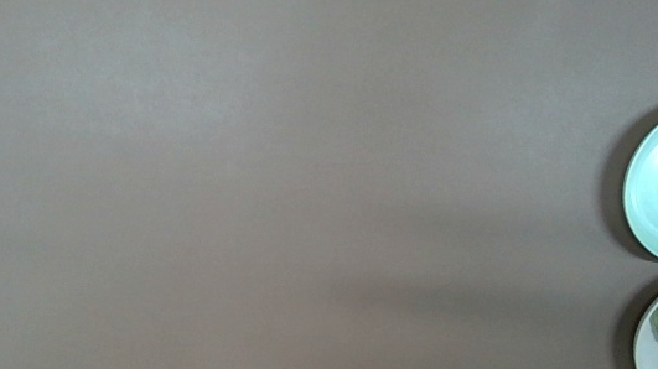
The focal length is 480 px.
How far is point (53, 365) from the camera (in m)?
0.660
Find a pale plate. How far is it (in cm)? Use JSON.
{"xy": [656, 359], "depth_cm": 61.2}
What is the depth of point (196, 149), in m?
0.588
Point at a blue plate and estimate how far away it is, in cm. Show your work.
Position in the image: (652, 172)
Opposite edges: (651, 131), (651, 251)
Size in the image = 251 - 131 = 120 px
Actual size ~ 14.1 cm
Distance from the camera = focal length * actual size / size in the image = 480 * 14.1 / 120 = 56.4 cm
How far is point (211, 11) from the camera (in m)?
0.553
